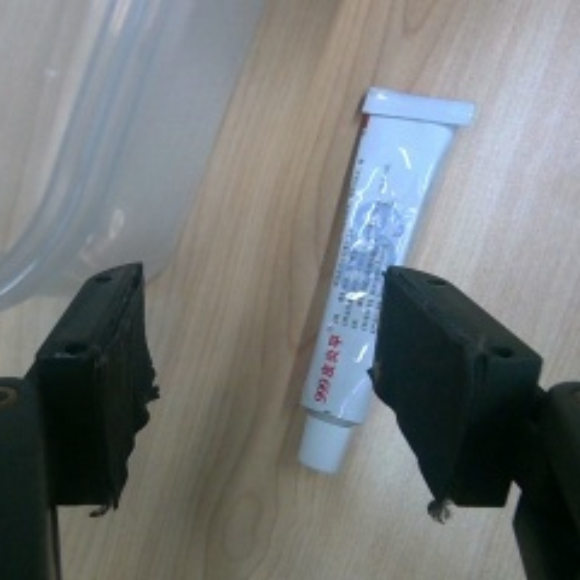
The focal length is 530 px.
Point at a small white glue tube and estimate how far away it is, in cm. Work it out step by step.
Position in the image: (412, 124)
Opposite edges: (304, 427), (422, 97)
Size in pixels = √((422 - 304)² + (427 - 97)²) = 350 px
Physical size ≈ 11.4 cm
Distance = focal length × physical size / size in pixels = 530 × 11.4 / 350 = 17.3 cm
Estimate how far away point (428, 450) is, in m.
0.085
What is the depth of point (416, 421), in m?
0.090
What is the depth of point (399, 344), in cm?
9.8
